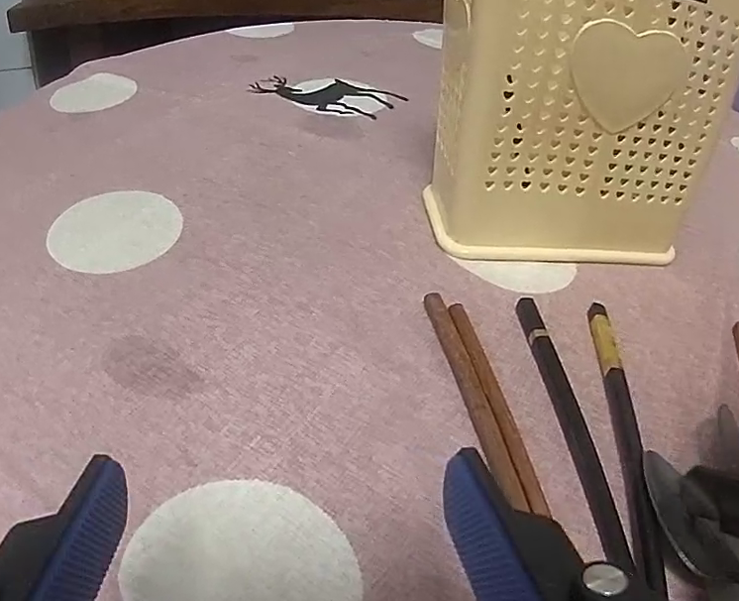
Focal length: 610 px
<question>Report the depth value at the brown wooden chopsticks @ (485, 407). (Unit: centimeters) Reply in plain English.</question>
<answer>That's 20.6 cm.</answer>
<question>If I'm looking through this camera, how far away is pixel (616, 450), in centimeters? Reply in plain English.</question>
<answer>About 20.1 cm from the camera.</answer>
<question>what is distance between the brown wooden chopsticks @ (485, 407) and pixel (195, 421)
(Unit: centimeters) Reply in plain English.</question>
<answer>It's about 9.9 cm.</answer>
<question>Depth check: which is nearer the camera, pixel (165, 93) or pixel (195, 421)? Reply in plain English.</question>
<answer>Pixel (195, 421) sits closer.</answer>
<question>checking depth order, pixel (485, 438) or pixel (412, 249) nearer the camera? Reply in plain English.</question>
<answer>Pixel (485, 438), I think.</answer>
